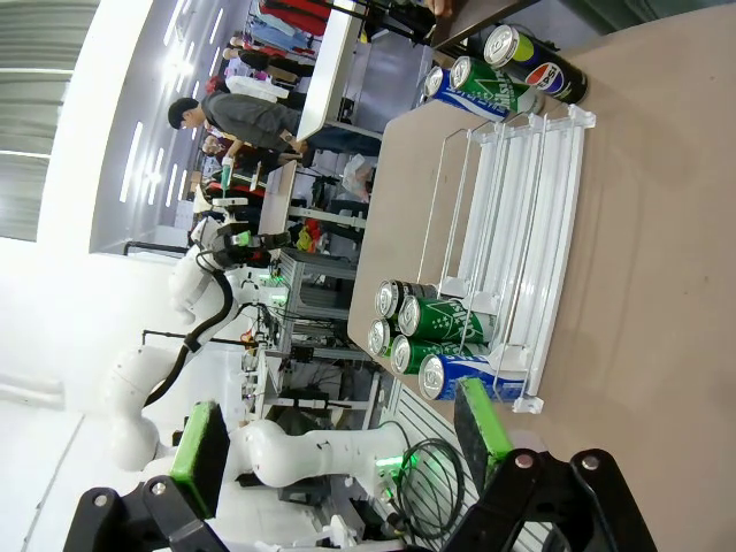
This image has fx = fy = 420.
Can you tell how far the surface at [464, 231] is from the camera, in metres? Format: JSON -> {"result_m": 0.69}
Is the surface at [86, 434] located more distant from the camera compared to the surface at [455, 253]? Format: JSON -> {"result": true}
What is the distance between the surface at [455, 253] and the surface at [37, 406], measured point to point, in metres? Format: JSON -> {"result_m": 4.57}
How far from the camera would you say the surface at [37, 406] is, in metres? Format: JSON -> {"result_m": 3.24}
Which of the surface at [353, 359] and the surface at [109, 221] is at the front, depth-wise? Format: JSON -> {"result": "surface at [353, 359]"}
